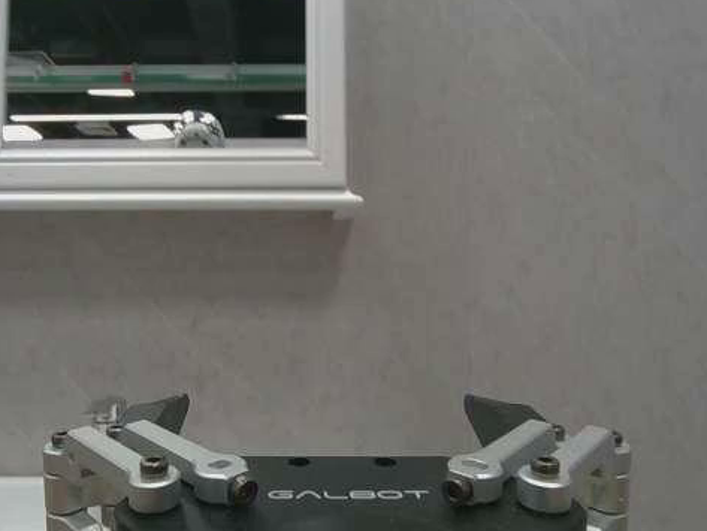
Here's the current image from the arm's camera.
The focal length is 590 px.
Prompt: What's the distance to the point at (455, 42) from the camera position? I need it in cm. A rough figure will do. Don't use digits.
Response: Eighty-seven centimetres.

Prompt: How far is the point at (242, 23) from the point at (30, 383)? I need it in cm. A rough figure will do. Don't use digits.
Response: Fifty-eight centimetres.

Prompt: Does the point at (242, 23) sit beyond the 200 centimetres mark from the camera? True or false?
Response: False.

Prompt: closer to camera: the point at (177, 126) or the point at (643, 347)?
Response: The point at (177, 126).

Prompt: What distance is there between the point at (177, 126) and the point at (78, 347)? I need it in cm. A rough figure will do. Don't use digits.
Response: Thirty-four centimetres.

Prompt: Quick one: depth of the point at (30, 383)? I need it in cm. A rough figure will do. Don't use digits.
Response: Seventy-nine centimetres.

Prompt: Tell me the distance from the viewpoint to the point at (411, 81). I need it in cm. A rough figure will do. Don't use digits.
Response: Eighty-six centimetres.

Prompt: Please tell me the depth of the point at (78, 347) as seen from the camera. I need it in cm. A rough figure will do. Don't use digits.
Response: Eighty centimetres.

